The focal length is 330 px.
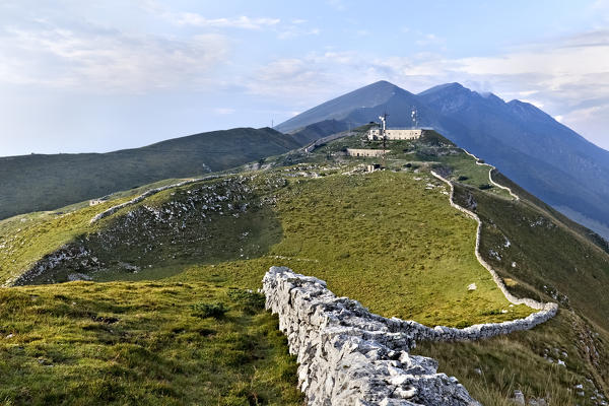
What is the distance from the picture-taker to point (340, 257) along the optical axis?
53.1 metres

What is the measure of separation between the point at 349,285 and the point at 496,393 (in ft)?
110

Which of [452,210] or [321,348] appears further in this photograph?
[452,210]

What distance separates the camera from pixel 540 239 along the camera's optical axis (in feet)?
251

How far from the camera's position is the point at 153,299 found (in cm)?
2572

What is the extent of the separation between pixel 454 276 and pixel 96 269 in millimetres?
50290

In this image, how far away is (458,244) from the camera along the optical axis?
5128 cm

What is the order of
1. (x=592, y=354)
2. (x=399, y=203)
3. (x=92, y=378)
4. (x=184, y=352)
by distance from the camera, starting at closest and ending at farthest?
1. (x=92, y=378)
2. (x=184, y=352)
3. (x=592, y=354)
4. (x=399, y=203)

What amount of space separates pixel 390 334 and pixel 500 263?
42303mm

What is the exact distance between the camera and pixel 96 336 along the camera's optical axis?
17.0 meters

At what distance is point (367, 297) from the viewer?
40219 mm

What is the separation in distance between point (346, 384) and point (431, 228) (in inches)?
2077

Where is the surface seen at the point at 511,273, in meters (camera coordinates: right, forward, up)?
(28.12, 45.47, -9.60)

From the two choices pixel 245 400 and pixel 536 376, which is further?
pixel 536 376

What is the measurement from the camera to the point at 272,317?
24234 mm

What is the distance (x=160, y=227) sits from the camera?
202 ft

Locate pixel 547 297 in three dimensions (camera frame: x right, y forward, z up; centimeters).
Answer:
(3029, 4162, -1183)

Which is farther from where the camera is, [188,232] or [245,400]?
[188,232]

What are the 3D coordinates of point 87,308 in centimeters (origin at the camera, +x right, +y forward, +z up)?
(-1377, 2122, -667)

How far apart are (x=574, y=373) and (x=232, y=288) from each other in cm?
2751

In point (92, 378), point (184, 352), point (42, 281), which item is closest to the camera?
point (92, 378)

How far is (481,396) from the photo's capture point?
1024 cm

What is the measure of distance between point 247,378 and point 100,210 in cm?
6237
